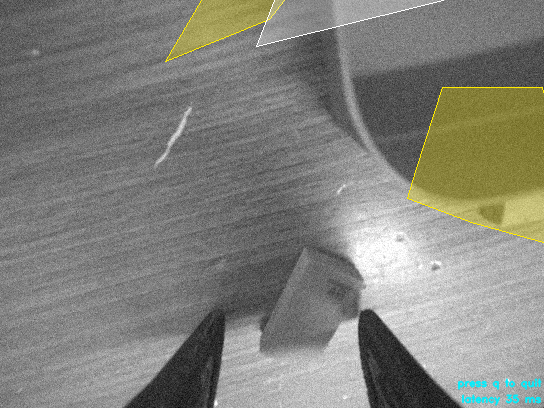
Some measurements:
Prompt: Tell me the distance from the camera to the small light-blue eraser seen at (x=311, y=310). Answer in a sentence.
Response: The small light-blue eraser seen at (x=311, y=310) sits about 0.085 meters away.

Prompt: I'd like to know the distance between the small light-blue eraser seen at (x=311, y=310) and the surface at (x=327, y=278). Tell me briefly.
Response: ~0.013 meters

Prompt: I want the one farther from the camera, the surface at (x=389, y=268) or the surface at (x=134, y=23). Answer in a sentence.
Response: The surface at (x=389, y=268) is farther.

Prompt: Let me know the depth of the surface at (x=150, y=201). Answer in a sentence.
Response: The camera is 0.085 meters from the surface at (x=150, y=201).

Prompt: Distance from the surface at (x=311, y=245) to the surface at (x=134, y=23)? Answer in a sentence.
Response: My estimate is 0.089 meters.

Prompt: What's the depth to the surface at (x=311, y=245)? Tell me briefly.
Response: 0.090 meters from the camera.

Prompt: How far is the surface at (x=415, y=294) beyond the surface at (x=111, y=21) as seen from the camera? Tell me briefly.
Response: Around 0.027 meters, I think.

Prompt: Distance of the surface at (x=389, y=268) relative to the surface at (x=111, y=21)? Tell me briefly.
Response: 0.125 meters

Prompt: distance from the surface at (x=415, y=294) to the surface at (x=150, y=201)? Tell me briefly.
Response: Approximately 0.113 meters.

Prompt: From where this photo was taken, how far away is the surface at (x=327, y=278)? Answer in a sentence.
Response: I'd estimate 0.082 meters.

